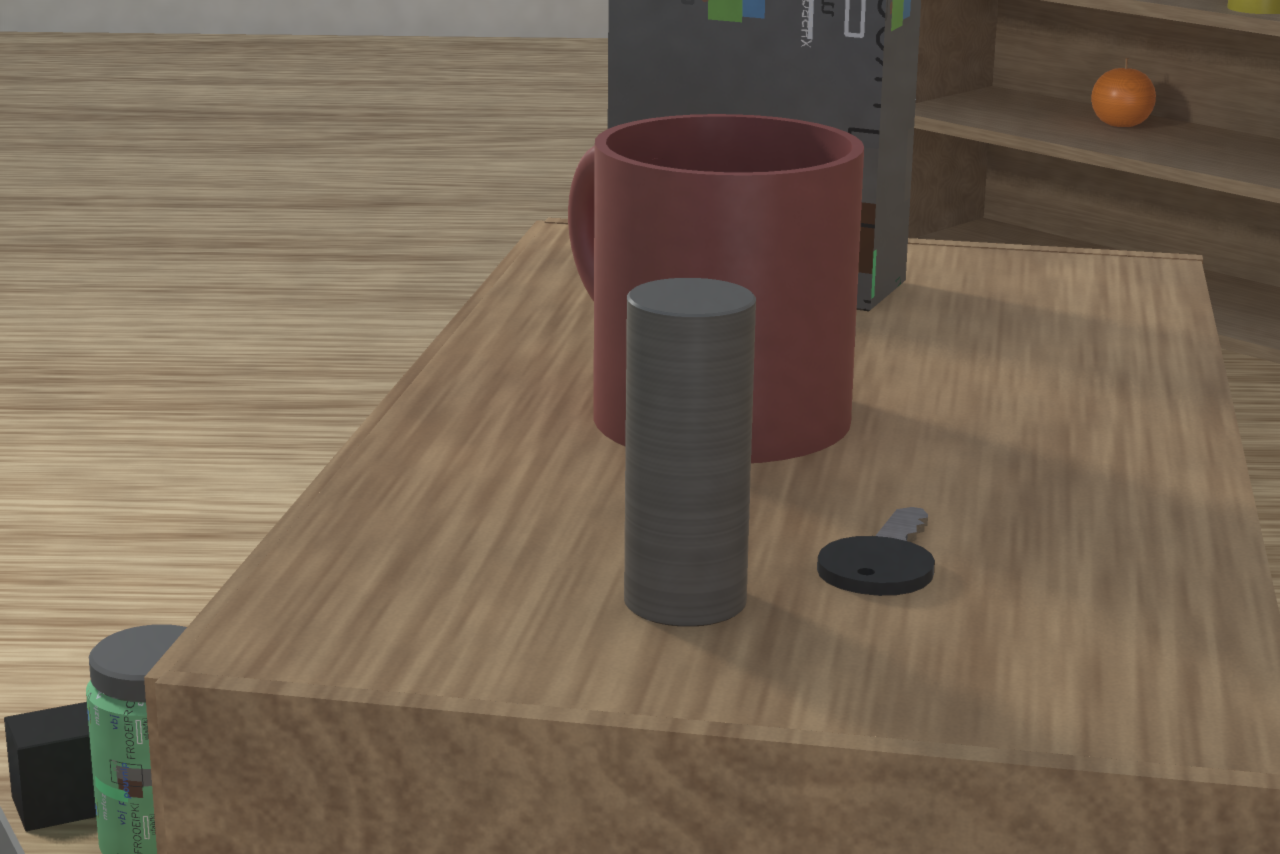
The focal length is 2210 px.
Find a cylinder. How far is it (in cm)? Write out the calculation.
Pixel: (688, 449)
Edge pixels: (684, 626), (692, 278)
Span in the image = √((692 - 684)² + (626 - 278)²) = 348 px
True span ≈ 7.5 cm
Distance = focal length × true span / span in the image = 2210 × 7.5 / 348 = 47.6 cm
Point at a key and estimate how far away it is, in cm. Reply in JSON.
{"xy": [881, 558], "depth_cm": 50.8}
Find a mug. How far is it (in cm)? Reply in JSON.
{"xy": [736, 242], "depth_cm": 55.2}
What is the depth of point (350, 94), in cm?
294.7
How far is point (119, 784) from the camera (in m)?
1.113
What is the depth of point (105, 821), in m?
1.128
